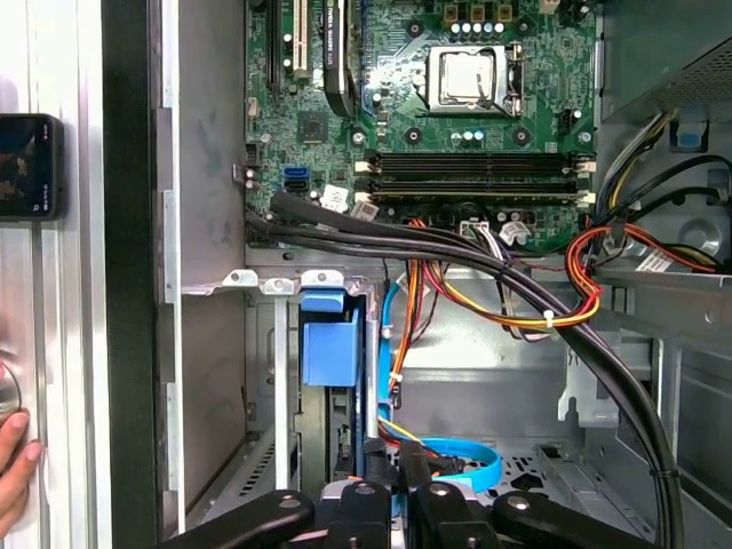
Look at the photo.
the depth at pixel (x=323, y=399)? Pixel (x=323, y=399) sits about 7.5 inches away.
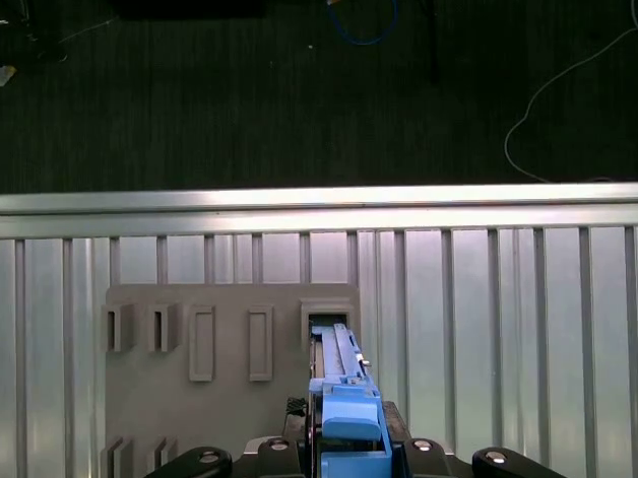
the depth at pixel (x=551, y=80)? Pixel (x=551, y=80) sits about 47.7 inches away.
